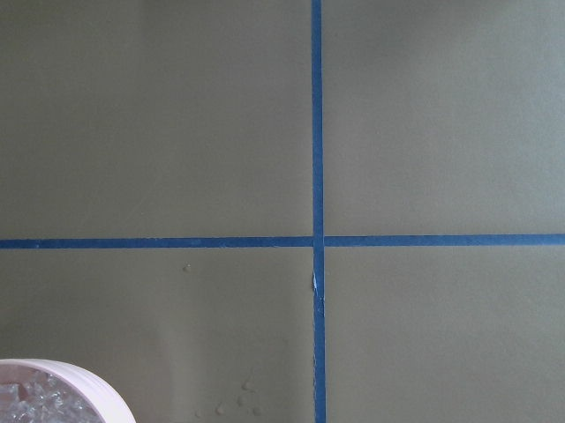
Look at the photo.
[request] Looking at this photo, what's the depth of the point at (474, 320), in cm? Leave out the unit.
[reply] 36.8
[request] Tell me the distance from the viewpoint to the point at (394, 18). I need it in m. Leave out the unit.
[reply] 0.413
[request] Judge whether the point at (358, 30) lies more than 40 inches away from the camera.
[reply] No.
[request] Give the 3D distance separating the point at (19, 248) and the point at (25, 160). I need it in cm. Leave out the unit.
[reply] 9.4
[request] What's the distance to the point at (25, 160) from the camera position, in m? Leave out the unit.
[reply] 0.435
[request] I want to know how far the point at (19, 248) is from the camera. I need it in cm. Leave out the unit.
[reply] 42.3
